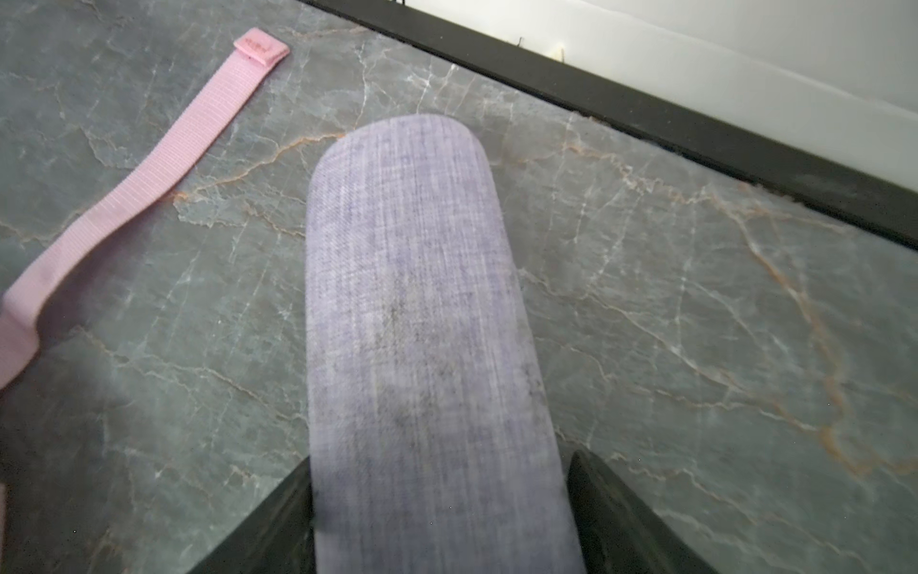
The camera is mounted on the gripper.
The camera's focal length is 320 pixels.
If the loose pink strap at (149, 168) and the light-blue fabric pouch at (413, 298) traded places, would the light-blue fabric pouch at (413, 298) then be on the right or left of the loose pink strap at (149, 168) in the photo?
Answer: left
Should the photographer's focus distance for the light-blue fabric pouch at (413, 298) be set farther or nearer compared with that for the loose pink strap at (149, 168)?
Answer: nearer
After mirroring the image left-to-right, on which side of the gripper, right or left, would the loose pink strap at (149, 168) sit?
Answer: right
